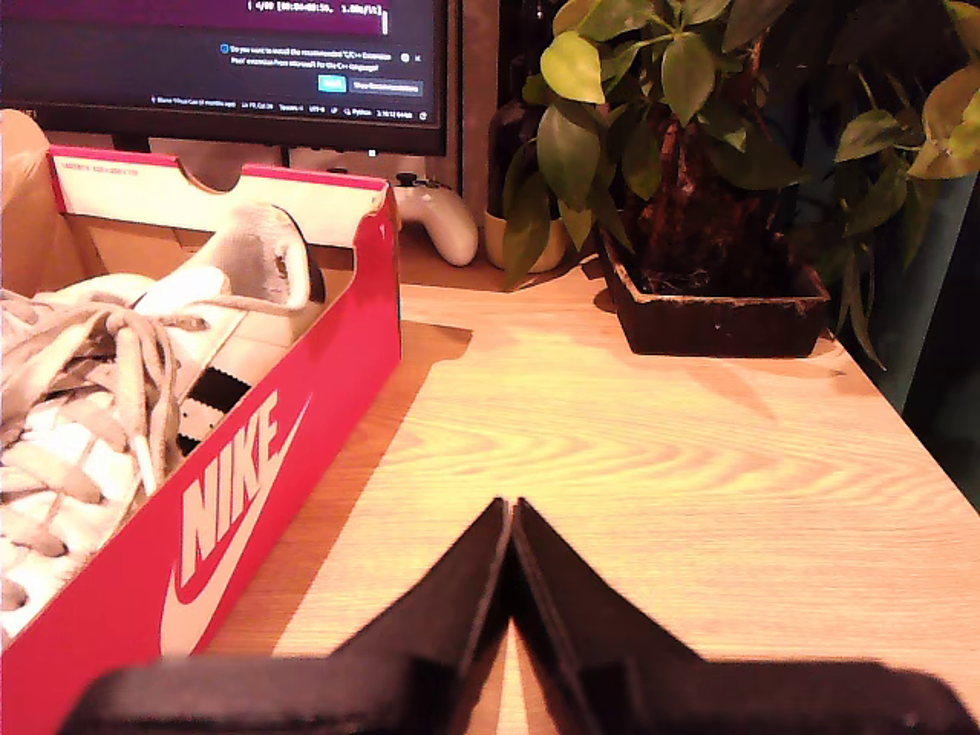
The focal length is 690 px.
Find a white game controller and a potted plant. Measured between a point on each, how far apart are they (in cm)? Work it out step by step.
White game controller: at (435, 213), depth ≈ 54.6 cm
Potted plant: at (705, 201), depth ≈ 46.3 cm
Offset in the image plane ≈ 18.7 cm
Depth offset = 54.6 - 46.3 = 8.3 cm
Distance = sqrt(offset in the image plane^2 + depth offset^2) = sqrt(18.7^2 + 8.3^2) = 20.5 cm
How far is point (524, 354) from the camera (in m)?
0.44
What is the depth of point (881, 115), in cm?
35.3
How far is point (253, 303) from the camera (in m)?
0.28
